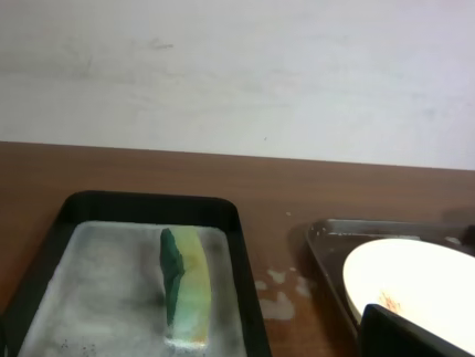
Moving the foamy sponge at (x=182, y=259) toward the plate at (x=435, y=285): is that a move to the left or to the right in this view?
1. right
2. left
1. right
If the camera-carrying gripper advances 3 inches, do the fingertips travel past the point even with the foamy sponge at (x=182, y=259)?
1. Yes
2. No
2. No
